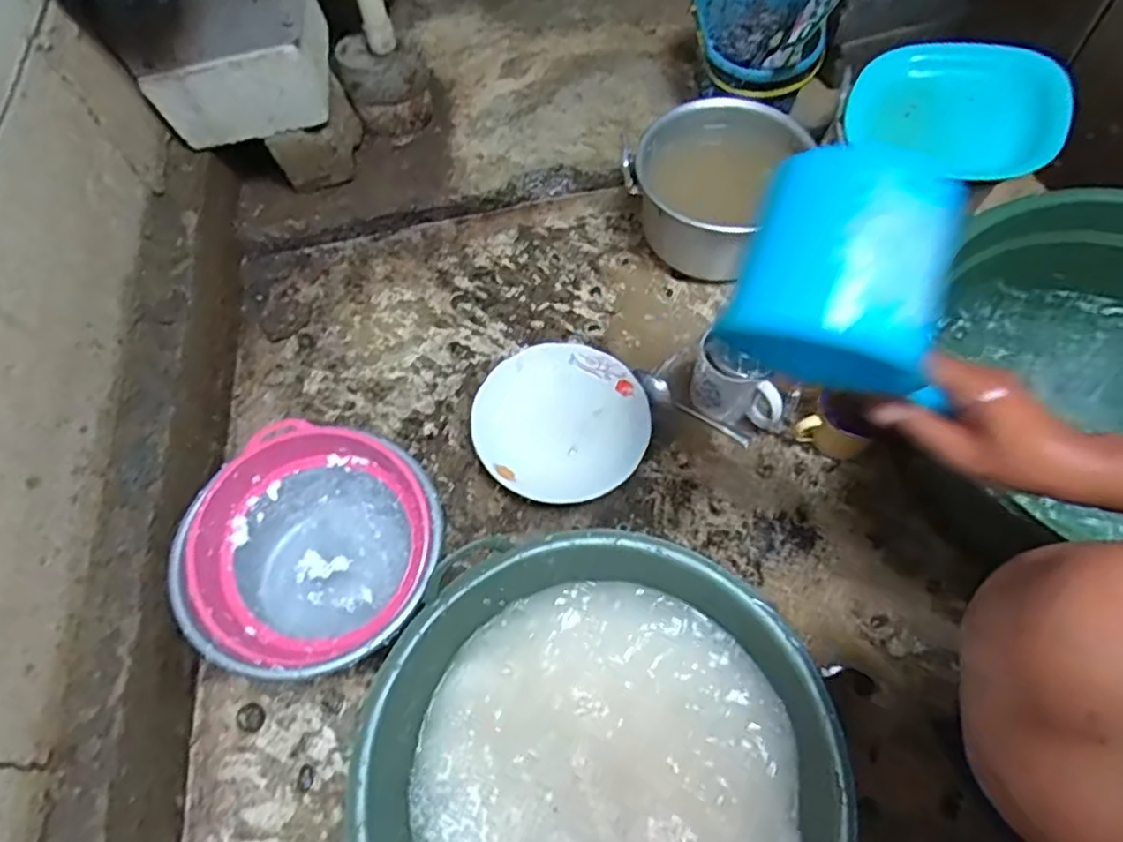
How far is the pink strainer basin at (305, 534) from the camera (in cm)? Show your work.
Edge pixels: (171, 548), (441, 548)
Actual span: about 25.9 cm
Apparent span = 441 - 171 = 270 px
Focal length: about 660 px
Distance = focal length * actual span / apparent span = 660 * 25.9 / 270 = 63.3 cm
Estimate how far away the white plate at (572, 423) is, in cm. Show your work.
Edge pixels: (470, 423), (652, 423)
Actual span: about 20.8 cm
Apparent span = 652 - 470 = 182 px
Distance = focal length * actual span / apparent span = 660 * 20.8 / 182 = 75.4 cm
